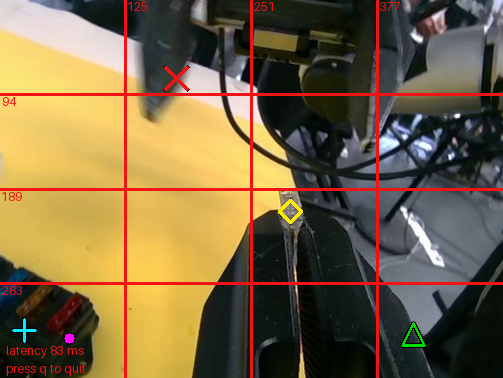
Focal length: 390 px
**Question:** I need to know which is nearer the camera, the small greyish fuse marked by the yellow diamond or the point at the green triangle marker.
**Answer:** The point at the green triangle marker.

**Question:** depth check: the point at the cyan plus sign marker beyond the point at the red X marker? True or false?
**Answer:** True.

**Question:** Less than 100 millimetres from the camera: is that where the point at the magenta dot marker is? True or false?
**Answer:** False.

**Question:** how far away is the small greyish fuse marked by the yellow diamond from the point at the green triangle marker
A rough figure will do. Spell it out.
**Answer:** Thirty-six millimetres.

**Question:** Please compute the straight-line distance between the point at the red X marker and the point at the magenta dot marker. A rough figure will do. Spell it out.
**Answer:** One hundred thirty-one millimetres.

